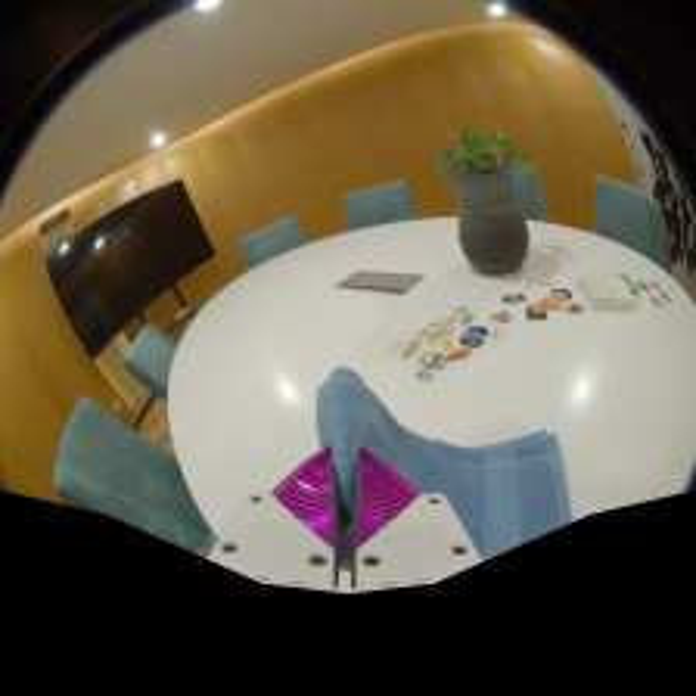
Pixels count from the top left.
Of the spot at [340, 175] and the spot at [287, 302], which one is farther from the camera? The spot at [340, 175]
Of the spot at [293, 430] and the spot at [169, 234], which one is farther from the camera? The spot at [169, 234]
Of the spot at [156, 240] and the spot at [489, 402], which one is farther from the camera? The spot at [156, 240]
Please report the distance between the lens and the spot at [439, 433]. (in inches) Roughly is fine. 14 inches
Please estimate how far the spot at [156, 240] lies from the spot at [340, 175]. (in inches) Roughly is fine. 85 inches
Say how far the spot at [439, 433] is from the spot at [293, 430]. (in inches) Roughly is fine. 10 inches
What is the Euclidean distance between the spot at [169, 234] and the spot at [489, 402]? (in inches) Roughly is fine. 118 inches
